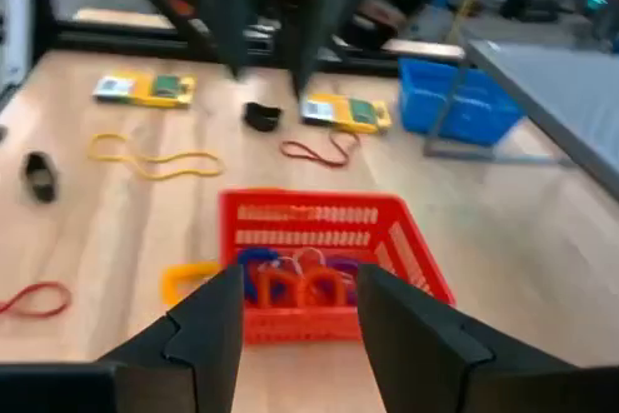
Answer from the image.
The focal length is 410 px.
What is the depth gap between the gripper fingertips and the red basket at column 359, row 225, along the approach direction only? 22.8 cm
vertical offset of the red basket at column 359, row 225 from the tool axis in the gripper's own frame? 8.0 cm down
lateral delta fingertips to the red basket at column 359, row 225 7.5 cm right
